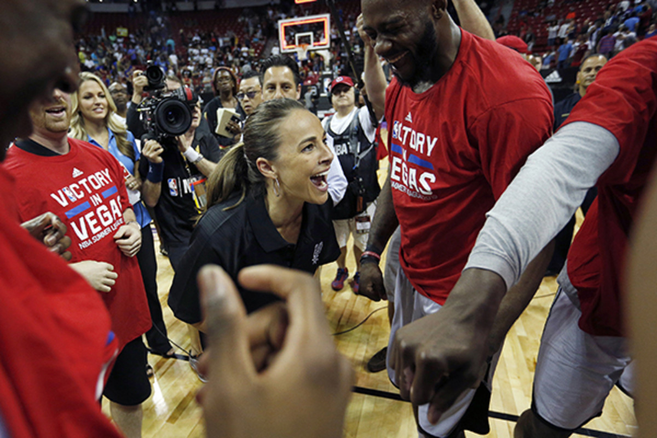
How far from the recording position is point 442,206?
1.38 m

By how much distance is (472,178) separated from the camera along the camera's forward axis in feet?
4.16

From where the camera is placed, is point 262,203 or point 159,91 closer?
point 262,203

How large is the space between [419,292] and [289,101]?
110 centimetres

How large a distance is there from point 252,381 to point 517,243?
0.55m

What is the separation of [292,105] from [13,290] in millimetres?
1416

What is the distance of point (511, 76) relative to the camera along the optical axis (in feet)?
3.74

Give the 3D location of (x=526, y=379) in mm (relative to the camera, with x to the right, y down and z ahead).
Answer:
(1313, 1062, 2307)

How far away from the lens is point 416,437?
197cm

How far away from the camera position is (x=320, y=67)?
15.6 metres

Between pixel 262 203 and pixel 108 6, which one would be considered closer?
pixel 262 203

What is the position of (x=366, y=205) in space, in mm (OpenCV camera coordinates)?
(334, -123, 3057)

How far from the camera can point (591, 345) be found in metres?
1.25

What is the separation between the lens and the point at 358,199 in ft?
9.33

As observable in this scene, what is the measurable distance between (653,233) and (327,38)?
390 inches

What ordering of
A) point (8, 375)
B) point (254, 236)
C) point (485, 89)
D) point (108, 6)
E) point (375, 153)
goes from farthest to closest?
point (108, 6), point (375, 153), point (254, 236), point (485, 89), point (8, 375)

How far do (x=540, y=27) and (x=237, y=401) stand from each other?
1920 cm

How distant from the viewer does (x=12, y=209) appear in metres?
0.56

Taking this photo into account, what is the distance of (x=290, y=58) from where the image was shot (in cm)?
332

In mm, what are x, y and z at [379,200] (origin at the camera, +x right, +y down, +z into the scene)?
(286, -105, 1942)

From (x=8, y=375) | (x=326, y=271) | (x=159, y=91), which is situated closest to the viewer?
(x=8, y=375)

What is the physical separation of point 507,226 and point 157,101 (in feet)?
7.79
